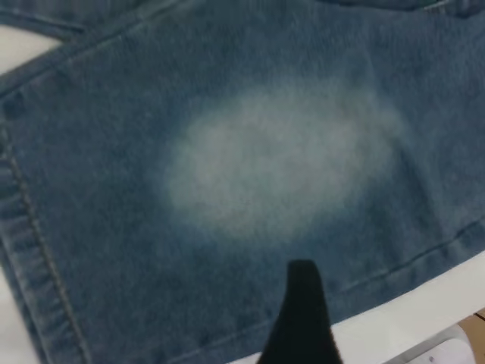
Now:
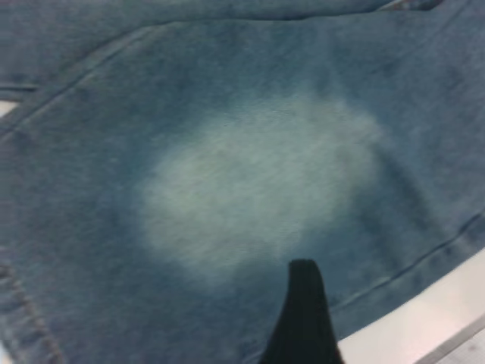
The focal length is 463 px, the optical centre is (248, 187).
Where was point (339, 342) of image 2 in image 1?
[334, 328]
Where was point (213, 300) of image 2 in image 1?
[222, 268]
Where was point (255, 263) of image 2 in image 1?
[267, 238]
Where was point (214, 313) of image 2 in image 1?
[221, 280]
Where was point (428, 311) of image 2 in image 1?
[417, 308]
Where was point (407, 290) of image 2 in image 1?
[401, 285]
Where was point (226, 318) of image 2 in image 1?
[231, 287]
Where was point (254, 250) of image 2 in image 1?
[267, 225]
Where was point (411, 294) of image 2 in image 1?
[404, 289]
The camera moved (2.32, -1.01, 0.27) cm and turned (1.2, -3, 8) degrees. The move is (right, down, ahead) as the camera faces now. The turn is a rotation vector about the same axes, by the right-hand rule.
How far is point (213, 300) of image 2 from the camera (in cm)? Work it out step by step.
Same point in image 1: (222, 268)
Lens distortion: small
Corrected for the turn = (222, 268) rotated by (-1.2, 3, -8) degrees = (258, 279)
Shift in x = 258 - 213 = 45 px
Pixels from centre = 258 - 248 = 10 px
Depth = (focal length · move right - pixels from centre · move ahead) / shift = (463 · 2.32 - 10 · 0.27) / 45 = (1074.16 - 2.7) / 45 = 1071.46 / 45 = 23.8 cm
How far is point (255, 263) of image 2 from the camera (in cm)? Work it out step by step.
Same point in image 1: (267, 238)
Lens distortion: small
Corrected for the turn = (267, 238) rotated by (-1.2, 3, -8) degrees = (299, 243)
Shift in x = 299 - 255 = 44 px
Pixels from centre = 299 - 248 = 51 px
Depth = (focal length · move right - pixels from centre · move ahead) / shift = (463 · 2.32 - 51 · 0.27) / 44 = (1074.16 - 13.77) / 44 = 1060.39 / 44 = 24.1 cm
